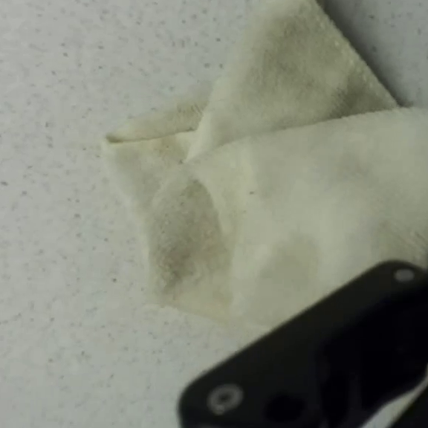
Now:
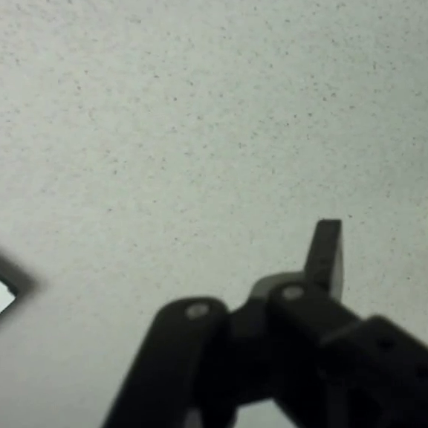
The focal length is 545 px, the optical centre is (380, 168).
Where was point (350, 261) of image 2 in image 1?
[24, 260]
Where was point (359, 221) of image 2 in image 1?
[20, 190]
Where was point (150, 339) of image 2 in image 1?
on the gripper
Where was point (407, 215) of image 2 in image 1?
[86, 174]
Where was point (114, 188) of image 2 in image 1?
out of view
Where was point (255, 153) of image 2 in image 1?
out of view
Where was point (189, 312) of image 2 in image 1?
on the gripper
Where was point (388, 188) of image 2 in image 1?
[47, 131]
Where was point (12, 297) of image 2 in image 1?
out of view
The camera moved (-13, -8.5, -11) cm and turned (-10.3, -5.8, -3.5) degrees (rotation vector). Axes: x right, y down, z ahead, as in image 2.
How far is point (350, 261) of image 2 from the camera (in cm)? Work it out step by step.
In image 1: (24, 260)
Lens distortion: small
Corrected for the turn = (24, 260) rotated by (10.3, 5.8, 3.5) degrees = (100, 140)
Disparity in x = 100 - 350 = -250 px
Pixels from centre = 100 - 380 = -280 px
Depth = (focal length * move right - pixels from centre * move ahead) / disparity = (545 * (-13) - (-280) * (-11)) / (-250) = (-7085 - 3080) / (-250) = -10165 / (-250) = 40.7 cm
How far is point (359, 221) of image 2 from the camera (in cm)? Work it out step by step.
In image 1: (20, 190)
Lens distortion: small
Corrected for the turn = (20, 190) rotated by (10.3, 5.8, 3.5) degrees = (93, 74)
Disparity in x = 93 - 359 = -266 px
Pixels from centre = 93 - 380 = -287 px
Depth = (focal length * move right - pixels from centre * move ahead) / disparity = (545 * (-13) - (-287) * (-11)) / (-266) = (-7085 - 3157) / (-266) = -10242 / (-266) = 38.5 cm
